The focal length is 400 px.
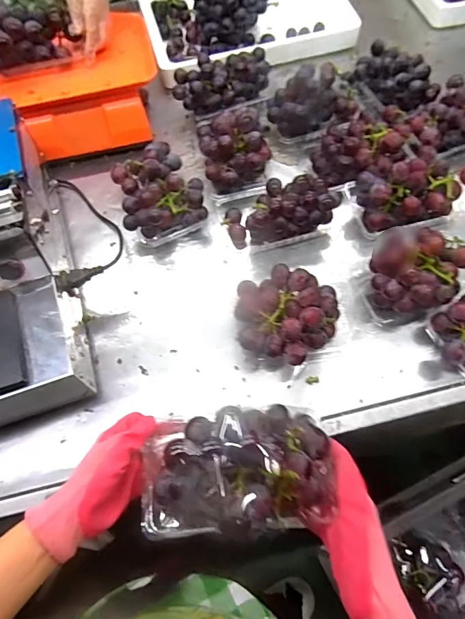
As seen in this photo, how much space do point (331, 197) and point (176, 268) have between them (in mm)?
269

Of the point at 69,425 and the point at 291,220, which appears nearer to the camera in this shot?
the point at 69,425

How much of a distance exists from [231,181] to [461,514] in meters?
0.63

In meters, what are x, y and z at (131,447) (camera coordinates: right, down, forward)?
(-0.096, 0.131, 0.381)

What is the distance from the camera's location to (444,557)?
22.53 inches

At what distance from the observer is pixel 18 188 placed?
0.51m

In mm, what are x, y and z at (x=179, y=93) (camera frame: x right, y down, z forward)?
(-97, -394, 732)

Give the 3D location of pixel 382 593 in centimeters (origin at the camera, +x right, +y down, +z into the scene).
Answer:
(11.4, 21.5, 30.3)

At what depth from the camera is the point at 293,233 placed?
0.63m

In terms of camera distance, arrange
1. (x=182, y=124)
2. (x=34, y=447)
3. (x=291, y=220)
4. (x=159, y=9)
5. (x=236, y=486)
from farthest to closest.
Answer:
(x=159, y=9) → (x=182, y=124) → (x=291, y=220) → (x=34, y=447) → (x=236, y=486)

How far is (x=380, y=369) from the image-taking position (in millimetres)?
565

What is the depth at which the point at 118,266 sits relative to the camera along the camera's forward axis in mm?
649

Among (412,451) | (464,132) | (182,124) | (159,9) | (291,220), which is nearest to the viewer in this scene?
(291,220)

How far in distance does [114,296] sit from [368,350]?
0.39m

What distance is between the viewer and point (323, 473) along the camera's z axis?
37.4 cm

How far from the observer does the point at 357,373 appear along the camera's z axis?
56.3cm

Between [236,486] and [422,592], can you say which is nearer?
[236,486]

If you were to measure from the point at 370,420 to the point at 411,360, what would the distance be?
12.8 centimetres

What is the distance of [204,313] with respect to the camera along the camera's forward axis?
2.051ft

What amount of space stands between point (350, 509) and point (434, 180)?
53.6cm

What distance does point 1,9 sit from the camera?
0.61m

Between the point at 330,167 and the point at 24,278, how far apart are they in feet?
1.66

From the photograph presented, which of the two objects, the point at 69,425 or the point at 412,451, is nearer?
the point at 69,425
